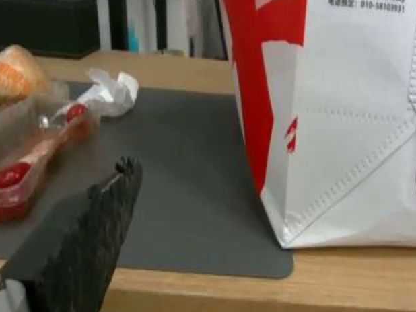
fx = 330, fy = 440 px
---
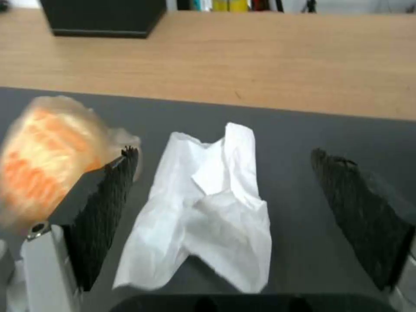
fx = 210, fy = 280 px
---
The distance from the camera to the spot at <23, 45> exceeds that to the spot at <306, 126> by 16 centimeters.
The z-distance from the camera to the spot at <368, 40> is 32 centimeters.
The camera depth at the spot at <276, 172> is 18 centimeters.
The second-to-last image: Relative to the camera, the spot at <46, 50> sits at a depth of 78 centimeters.
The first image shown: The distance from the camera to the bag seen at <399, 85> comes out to 25 centimeters.
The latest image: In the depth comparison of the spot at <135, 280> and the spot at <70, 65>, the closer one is the spot at <135, 280>.
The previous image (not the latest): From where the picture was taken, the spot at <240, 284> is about 26 centimeters away.
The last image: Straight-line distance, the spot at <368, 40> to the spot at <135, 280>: 40 centimeters.
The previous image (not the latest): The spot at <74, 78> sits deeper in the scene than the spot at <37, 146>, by 25 centimeters.
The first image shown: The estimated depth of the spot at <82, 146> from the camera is 42 centimeters.
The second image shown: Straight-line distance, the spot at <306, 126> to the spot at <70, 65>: 34 centimeters.
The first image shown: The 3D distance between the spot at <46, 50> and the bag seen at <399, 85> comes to 75 centimeters.
